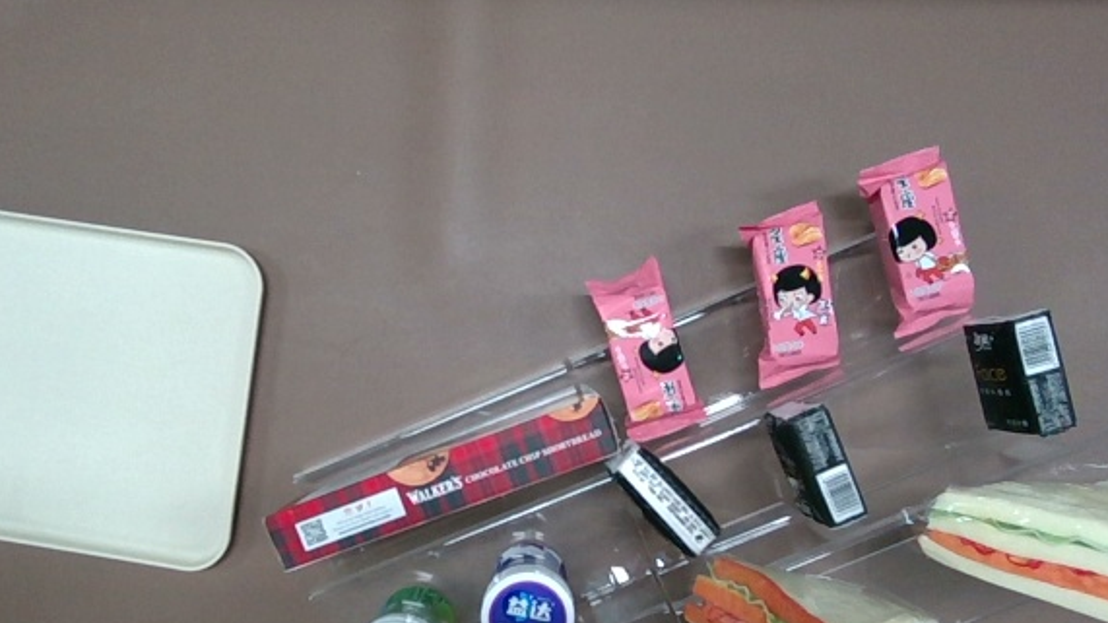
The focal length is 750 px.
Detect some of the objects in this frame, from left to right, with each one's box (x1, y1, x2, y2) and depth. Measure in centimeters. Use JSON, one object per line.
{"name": "red plaid cookie box", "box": [266, 394, 619, 571], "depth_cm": 48.2}
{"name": "clear plastic tray", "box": [297, 241, 986, 600], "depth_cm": 58.8}
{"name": "pink snack packet", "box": [586, 258, 704, 443], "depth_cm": 51.9}
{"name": "small black box", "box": [605, 443, 720, 557], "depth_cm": 45.0}
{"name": "pink snack packet", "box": [739, 202, 840, 390], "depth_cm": 51.3}
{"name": "small black box", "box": [765, 404, 867, 528], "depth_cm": 44.4}
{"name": "pink snack packet", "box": [858, 148, 974, 338], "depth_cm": 50.8}
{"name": "small black box", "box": [964, 311, 1077, 437], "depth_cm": 44.3}

